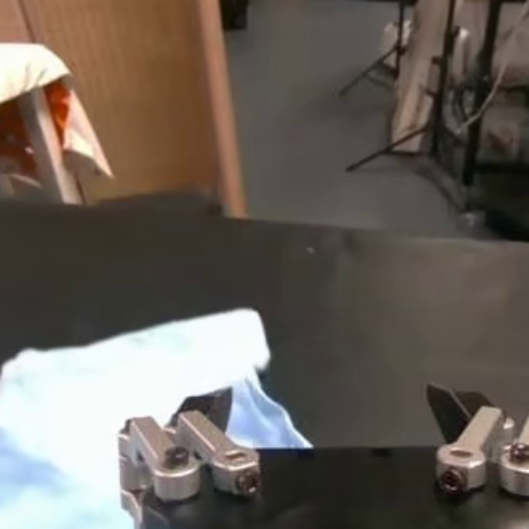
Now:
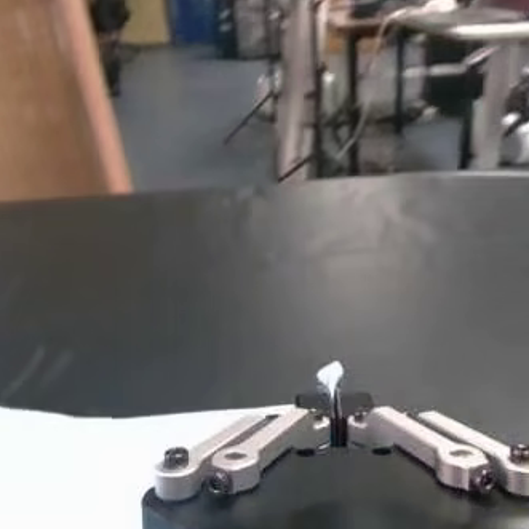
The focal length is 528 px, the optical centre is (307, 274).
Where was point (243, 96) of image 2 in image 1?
[367, 44]
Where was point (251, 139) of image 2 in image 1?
[368, 94]
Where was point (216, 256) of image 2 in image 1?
[285, 333]
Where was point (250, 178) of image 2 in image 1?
[360, 137]
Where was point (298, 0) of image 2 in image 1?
out of view
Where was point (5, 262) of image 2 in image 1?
[75, 294]
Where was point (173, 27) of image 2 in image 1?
out of view
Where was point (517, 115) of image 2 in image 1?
out of view
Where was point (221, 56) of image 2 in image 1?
out of view
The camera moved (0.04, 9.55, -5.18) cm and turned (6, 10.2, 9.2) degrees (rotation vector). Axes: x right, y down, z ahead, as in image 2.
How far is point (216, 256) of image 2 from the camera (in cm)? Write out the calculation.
Same point in image 1: (285, 333)
Lens distortion: small
With the camera's turn undone = (285, 333) rotated by (-6, -10.2, -9.2) degrees = (203, 402)
Parallax in y = 402 - 256 = 146 px
Pixels from centre = 402 - 274 = 128 px
Depth = (focal length * move down - pixels from centre * move ahead) / parallax = (528 * 9.55 - 128 * (-5.18)) / 146 = (5042.4 - (-663.04)) / 146 = 5705.44 / 146 = 39.1 cm
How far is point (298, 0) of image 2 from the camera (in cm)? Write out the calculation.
Same point in image 1: out of view, so can't triangulate
Depth by eye: about 219.9 cm
